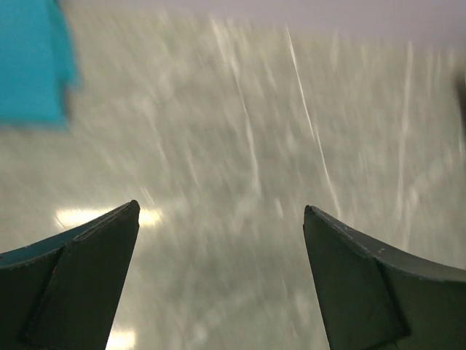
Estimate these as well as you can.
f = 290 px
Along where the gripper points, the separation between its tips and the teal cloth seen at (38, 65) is 23.5 cm.
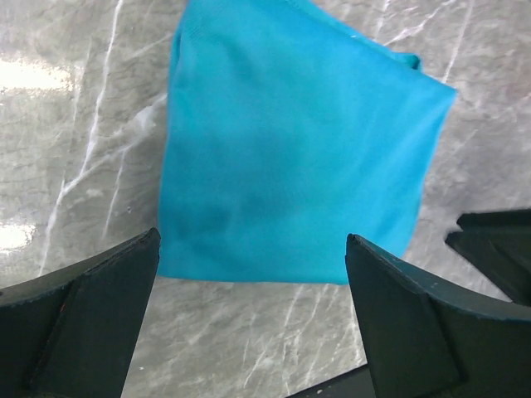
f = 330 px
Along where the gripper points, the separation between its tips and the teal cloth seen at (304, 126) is 11.2 cm.
